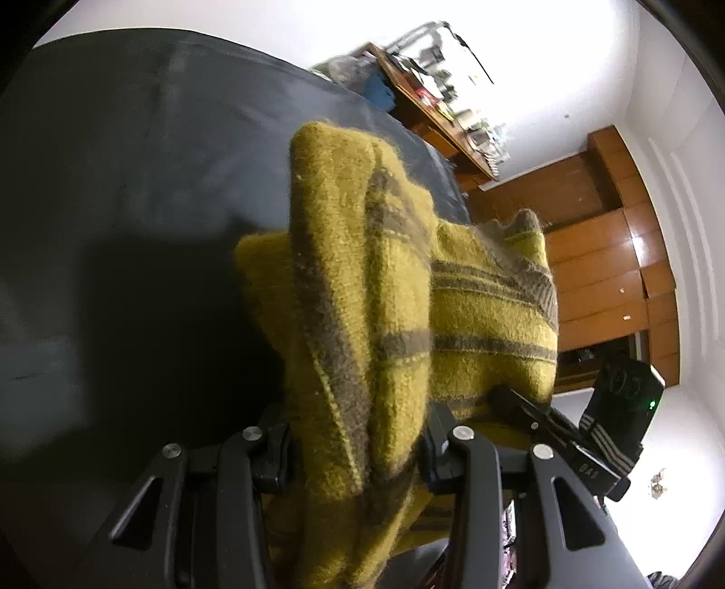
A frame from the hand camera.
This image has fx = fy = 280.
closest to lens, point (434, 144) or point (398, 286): point (398, 286)
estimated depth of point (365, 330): 73 mm
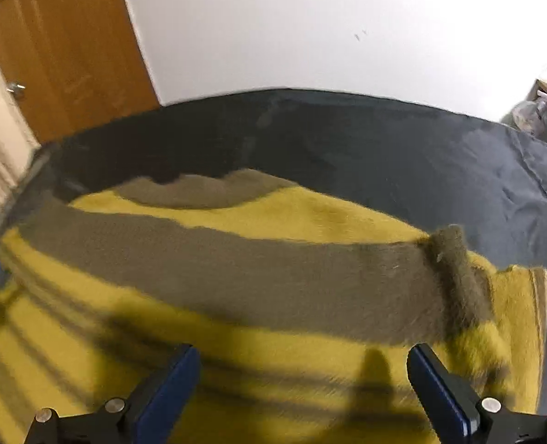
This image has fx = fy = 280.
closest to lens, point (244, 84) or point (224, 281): point (224, 281)
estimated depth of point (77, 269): 190 mm
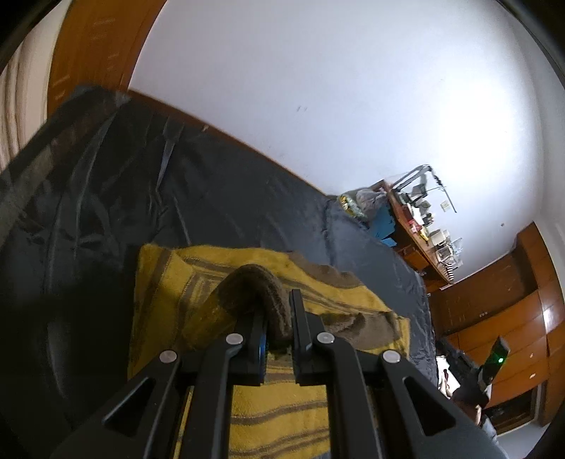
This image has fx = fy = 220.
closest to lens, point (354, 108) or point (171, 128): point (171, 128)
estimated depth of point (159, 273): 178 mm
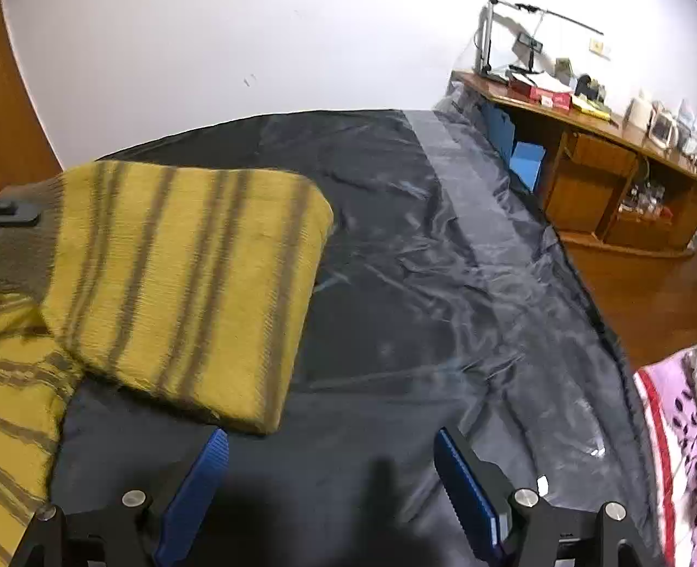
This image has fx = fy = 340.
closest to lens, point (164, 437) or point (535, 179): point (164, 437)
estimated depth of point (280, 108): 1327 mm
